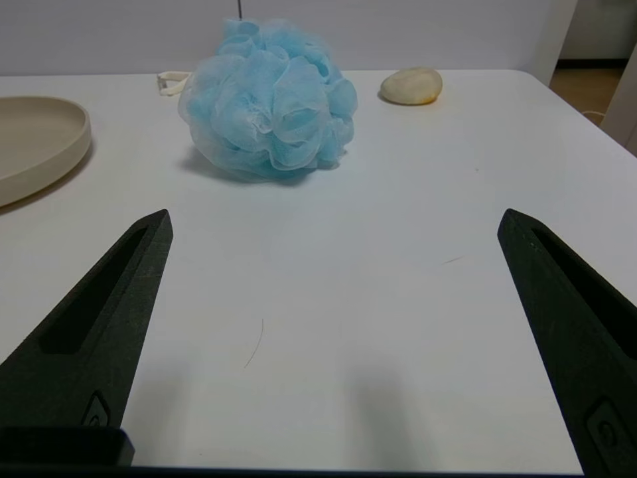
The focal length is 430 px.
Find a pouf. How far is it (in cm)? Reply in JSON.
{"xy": [271, 99], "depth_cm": 31.5}
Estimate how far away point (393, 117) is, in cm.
47.2
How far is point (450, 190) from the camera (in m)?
0.358
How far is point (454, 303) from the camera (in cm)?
26.0
